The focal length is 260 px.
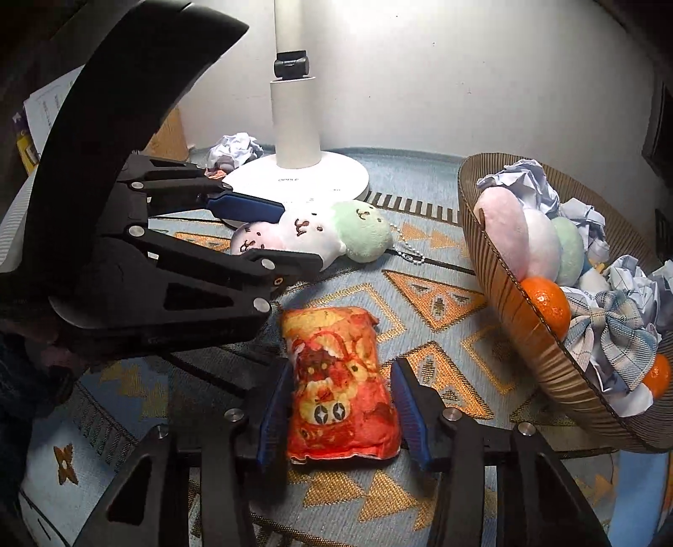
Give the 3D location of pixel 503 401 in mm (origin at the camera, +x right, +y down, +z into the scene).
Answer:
(94, 59, 119)

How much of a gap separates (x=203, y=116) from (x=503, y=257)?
434mm

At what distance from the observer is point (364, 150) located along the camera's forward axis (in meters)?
0.287

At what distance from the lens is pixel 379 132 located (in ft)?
0.867

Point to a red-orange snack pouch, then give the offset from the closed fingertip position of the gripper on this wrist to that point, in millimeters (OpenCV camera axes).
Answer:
(340,379), offset (-1, -2, -22)

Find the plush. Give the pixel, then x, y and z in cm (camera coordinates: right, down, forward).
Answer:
(319,235), at (-1.3, -4.1, 16.3)

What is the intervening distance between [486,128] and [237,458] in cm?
34.6

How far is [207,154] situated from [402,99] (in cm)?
23.5

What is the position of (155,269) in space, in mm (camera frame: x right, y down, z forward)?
(-62, -10, 71)

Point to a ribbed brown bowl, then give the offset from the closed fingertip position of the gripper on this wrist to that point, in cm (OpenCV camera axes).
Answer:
[538, 358], offset (7.8, -1.3, -5.1)

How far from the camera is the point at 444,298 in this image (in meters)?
0.164

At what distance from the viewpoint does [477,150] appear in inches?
9.42

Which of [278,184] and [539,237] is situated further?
[278,184]

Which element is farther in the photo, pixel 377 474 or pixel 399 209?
pixel 399 209

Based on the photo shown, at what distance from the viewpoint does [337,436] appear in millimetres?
94

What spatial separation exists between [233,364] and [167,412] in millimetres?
52

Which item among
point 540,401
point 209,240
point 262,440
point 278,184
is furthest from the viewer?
point 278,184

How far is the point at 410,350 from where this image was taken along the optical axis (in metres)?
0.142

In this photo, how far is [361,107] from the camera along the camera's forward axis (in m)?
0.244

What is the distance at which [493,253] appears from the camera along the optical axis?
0.089 m
